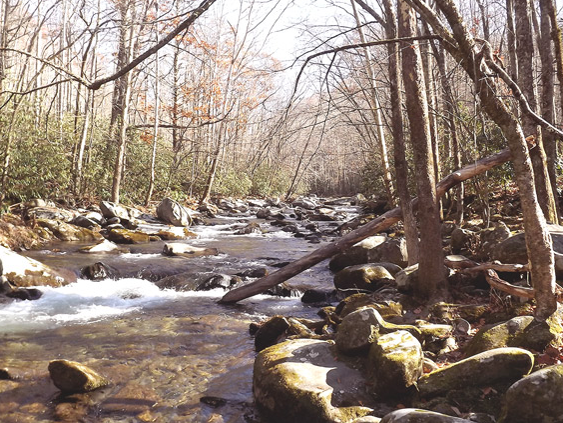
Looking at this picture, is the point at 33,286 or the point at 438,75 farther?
the point at 438,75

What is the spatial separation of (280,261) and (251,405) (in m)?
6.75

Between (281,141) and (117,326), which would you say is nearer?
(281,141)

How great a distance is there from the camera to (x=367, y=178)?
760 inches

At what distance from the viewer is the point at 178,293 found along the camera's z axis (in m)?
8.01

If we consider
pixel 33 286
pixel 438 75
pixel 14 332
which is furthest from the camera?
pixel 438 75

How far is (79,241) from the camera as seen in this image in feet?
39.3

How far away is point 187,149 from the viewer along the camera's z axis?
2557cm

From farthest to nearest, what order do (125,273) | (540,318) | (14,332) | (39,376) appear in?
(125,273)
(14,332)
(39,376)
(540,318)

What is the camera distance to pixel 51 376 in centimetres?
418

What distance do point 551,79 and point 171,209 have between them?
12.8 metres

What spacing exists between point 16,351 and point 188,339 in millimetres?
1967

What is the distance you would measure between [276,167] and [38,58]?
10.1 ft

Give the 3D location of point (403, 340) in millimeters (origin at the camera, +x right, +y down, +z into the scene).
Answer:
(1062, 1118, 3781)

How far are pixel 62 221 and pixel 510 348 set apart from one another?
12.3 metres

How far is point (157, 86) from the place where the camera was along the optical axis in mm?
17421

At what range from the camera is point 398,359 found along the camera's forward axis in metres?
3.53

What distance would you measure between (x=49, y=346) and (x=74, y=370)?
4.87 feet

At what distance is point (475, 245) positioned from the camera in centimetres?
747

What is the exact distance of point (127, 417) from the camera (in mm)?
3739

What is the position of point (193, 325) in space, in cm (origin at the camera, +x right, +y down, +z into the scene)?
(-126, 163, 622)

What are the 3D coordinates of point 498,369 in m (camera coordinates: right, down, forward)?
(1.64, 1.19, 3.29)

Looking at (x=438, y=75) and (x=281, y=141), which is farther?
(x=438, y=75)
